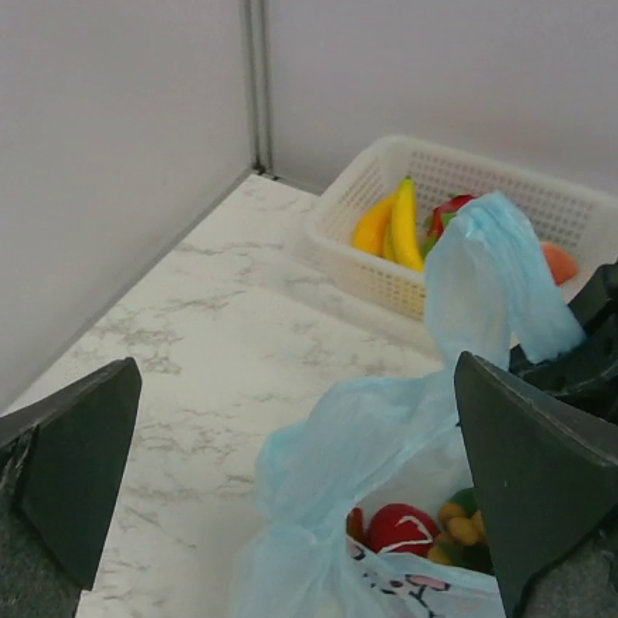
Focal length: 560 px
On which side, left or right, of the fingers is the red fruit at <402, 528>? right
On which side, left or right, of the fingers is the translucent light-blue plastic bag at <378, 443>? right
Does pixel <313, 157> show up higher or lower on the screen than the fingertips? higher
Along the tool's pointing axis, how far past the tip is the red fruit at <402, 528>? 4.3 centimetres
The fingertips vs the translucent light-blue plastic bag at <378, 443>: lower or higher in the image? higher
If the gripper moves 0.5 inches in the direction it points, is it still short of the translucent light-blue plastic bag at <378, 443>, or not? yep
